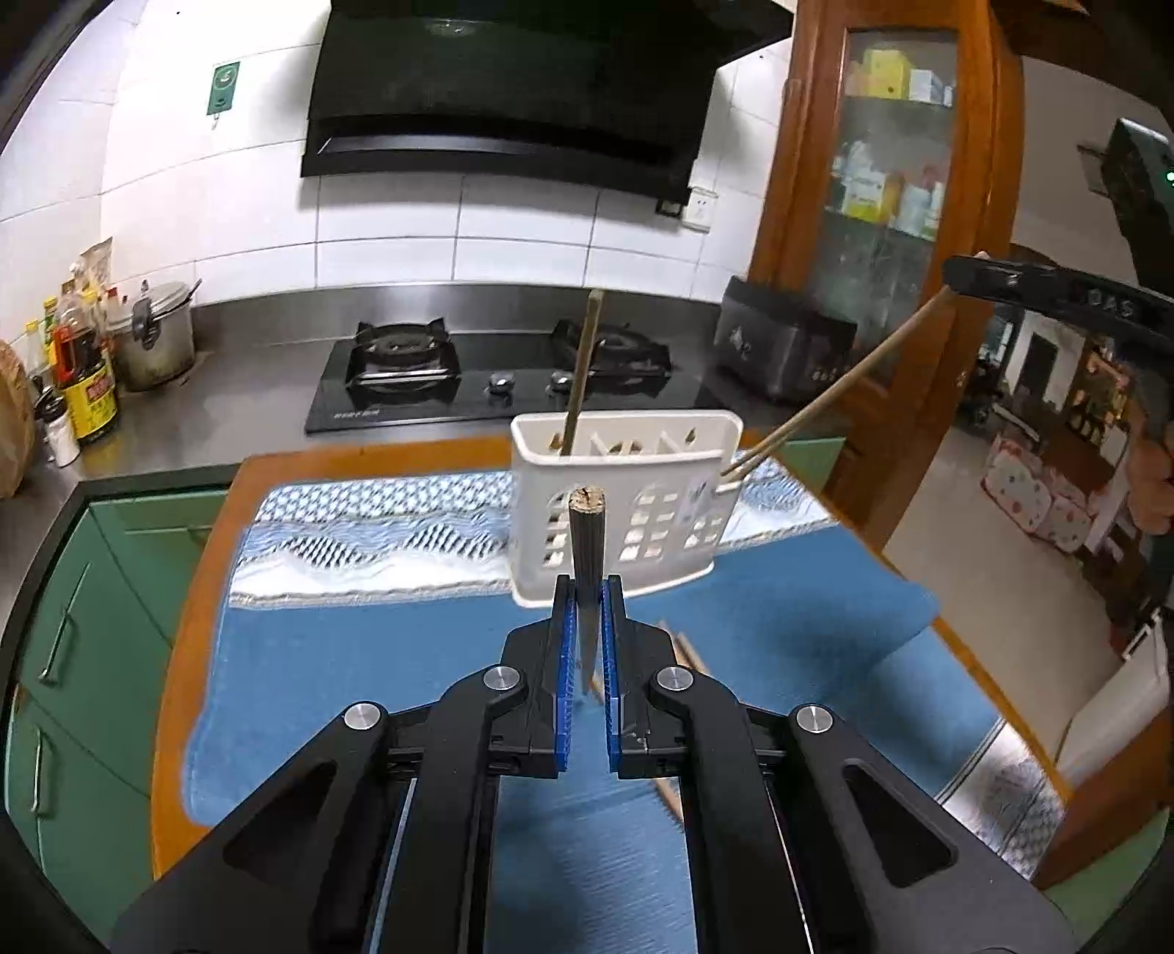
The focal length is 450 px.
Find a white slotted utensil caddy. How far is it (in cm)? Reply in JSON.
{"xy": [654, 465], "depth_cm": 30.4}
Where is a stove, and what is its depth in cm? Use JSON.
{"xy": [397, 372], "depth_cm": 71.7}
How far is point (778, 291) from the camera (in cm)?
91.2
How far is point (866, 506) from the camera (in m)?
0.986
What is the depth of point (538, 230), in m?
0.951
